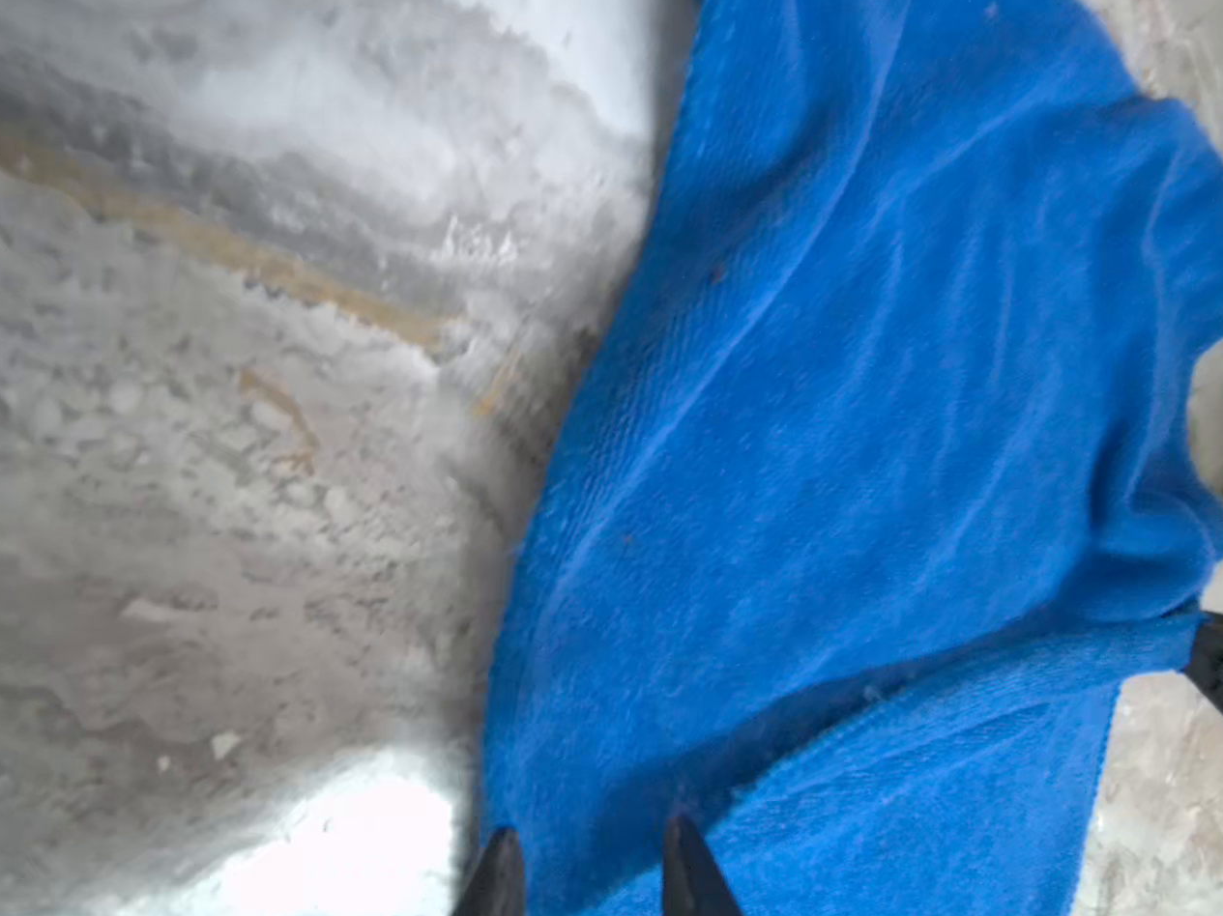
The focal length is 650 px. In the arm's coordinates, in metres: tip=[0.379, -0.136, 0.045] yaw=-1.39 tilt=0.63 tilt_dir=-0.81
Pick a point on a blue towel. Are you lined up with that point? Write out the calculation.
Blue towel: at (879, 530)
Spot straight below the gripper: (507, 768)
Gap right in the picture ≈ 0.086 m
Gap up in the picture ≈ 0.033 m
Picture right, in the arm's axes = (cos(yaw), sin(yaw)) = (cos(-1.39), sin(-1.39)) = (0.180, -0.984)
Picture up, in the arm's axes = (-sin(yaw), cos(yaw)) = (0.984, 0.180)
Move = gap right · picture right + gap up · picture up = 0.086 · (0.180, -0.984) + 0.033 · (0.984, 0.180) = (0.048, -0.079) m
New position = tip + move = (0.379, -0.136) + (0.048, -0.079) = (0.427, -0.215) m
Distance to move = √(0.048² + (-0.079)²) = 0.092 m
Lined up (within 0.02 m)? 0.092 ≥ 0.02, so no
